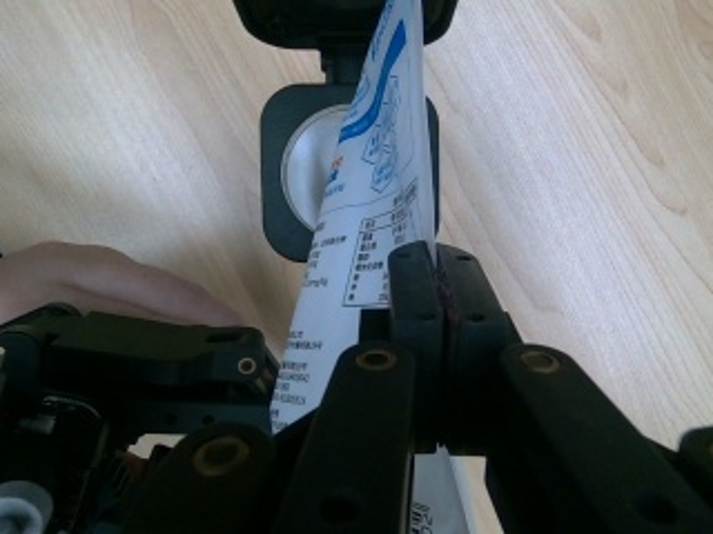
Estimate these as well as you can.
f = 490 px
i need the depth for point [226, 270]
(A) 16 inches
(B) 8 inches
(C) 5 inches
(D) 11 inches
(D) 11 inches
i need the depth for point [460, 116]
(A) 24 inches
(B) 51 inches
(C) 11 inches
(C) 11 inches
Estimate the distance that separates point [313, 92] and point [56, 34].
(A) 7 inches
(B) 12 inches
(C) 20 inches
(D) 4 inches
(A) 7 inches
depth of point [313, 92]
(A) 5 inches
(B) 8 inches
(B) 8 inches
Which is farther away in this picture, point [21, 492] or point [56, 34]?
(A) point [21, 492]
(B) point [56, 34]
(B) point [56, 34]
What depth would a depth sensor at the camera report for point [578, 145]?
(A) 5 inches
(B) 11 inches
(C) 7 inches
(B) 11 inches
